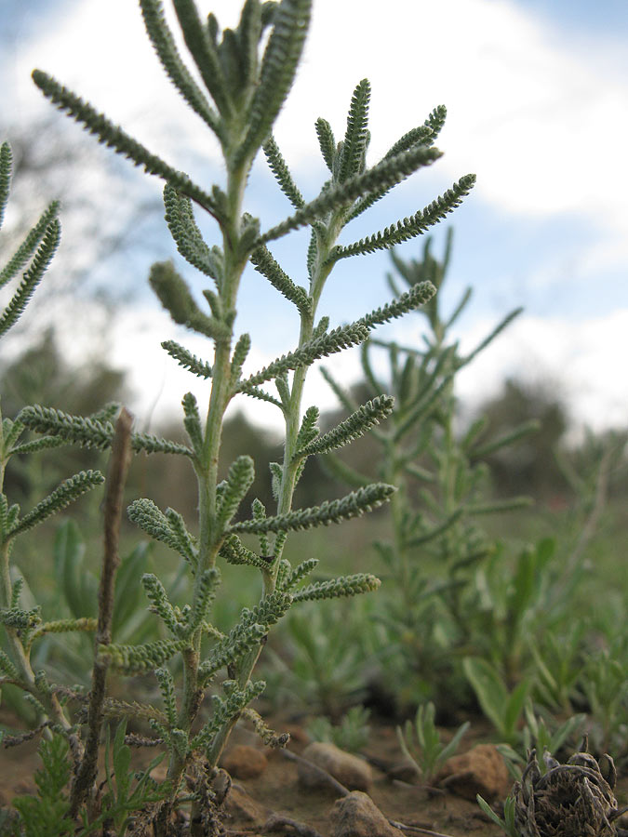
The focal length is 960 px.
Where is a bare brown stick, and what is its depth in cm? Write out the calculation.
Location: (103, 605)
Edge pixels: (75, 815), (123, 407)
Span in the image = sqrt((123 - 75)**2 + (815 - 407)**2) = 411 px
Physical span ~ 9.2 cm
Depth = focal length * physical span / span in the image = 960 * 9.2 / 411 = 21.5 cm
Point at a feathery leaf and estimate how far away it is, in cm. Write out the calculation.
Location: (122, 140)
Edge pixels: (33, 75), (220, 219)
Span in the image = sqrt((220 - 33)**2 + (219 - 75)**2) = 236 px
Physical span ~ 5.0 cm
Depth = focal length * physical span / span in the image = 960 * 5.0 / 236 = 20.3 cm
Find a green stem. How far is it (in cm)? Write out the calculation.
Location: (210, 453)
Edge pixels: (173, 797), (238, 169)
Span in the image = sqrt((238 - 173)**2 + (797 - 169)**2) = 631 px
Physical span ~ 15.1 cm
Depth = focal length * physical span / span in the image = 960 * 15.1 / 631 = 23.0 cm
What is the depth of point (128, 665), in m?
0.204
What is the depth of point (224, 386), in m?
0.229
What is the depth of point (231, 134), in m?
0.226
